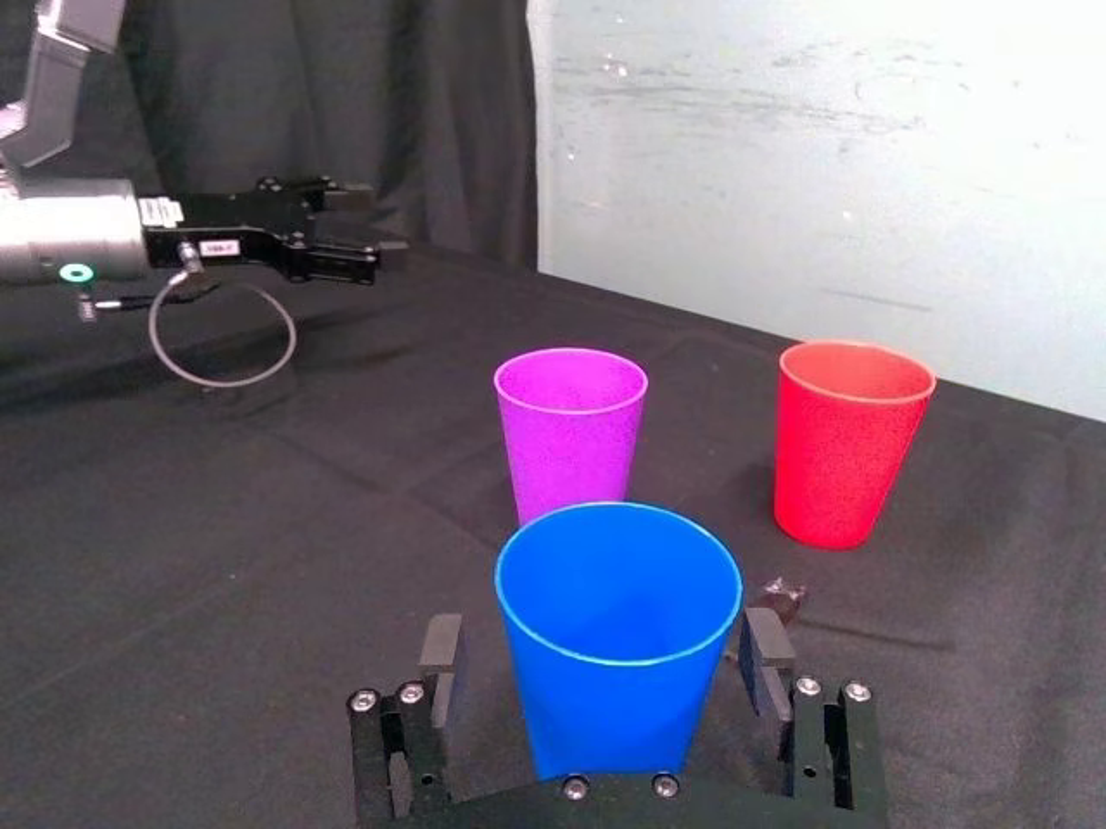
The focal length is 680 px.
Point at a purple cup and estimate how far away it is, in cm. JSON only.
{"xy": [571, 432], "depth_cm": 26.2}
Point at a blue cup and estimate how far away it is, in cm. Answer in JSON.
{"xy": [616, 639], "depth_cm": 22.7}
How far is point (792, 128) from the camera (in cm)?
76.2
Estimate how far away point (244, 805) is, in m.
0.20
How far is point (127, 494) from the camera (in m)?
0.35
